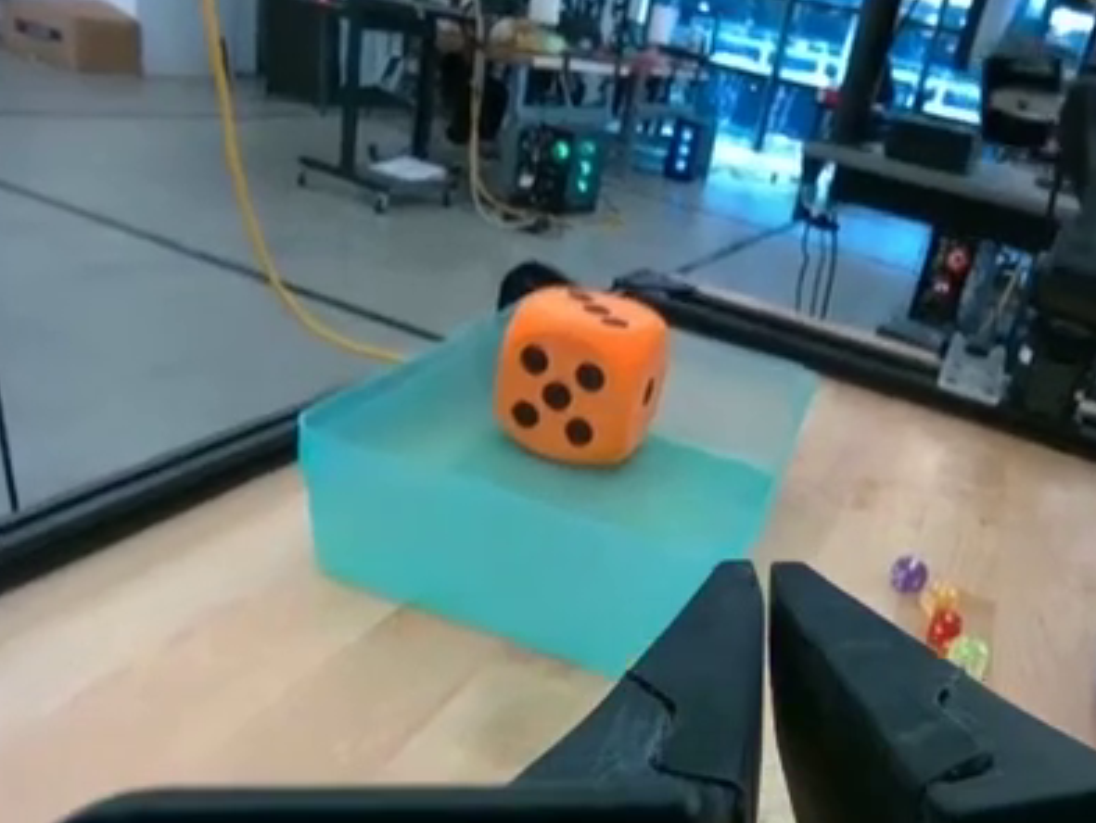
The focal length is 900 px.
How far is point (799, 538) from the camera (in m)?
0.484
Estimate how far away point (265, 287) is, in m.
3.070
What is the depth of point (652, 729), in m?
0.066
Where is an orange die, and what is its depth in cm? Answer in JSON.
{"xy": [582, 379], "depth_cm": 48.4}
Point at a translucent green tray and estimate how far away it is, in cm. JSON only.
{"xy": [477, 526], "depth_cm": 34.3}
